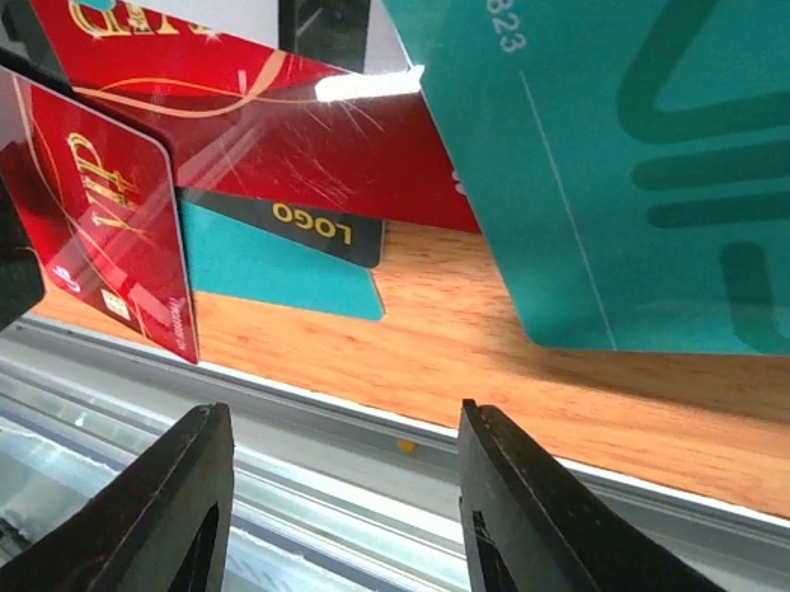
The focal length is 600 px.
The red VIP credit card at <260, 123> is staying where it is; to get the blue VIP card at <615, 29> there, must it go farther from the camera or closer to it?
farther
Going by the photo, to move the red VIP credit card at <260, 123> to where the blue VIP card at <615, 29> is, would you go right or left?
right
